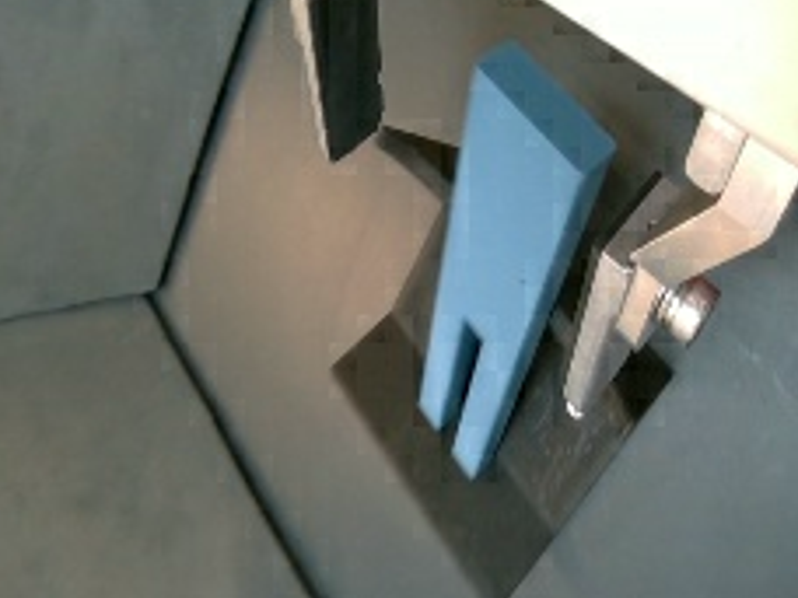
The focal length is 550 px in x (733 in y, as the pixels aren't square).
Question: Say the depth of the blue block.
Answer: Close to 145 millimeters.

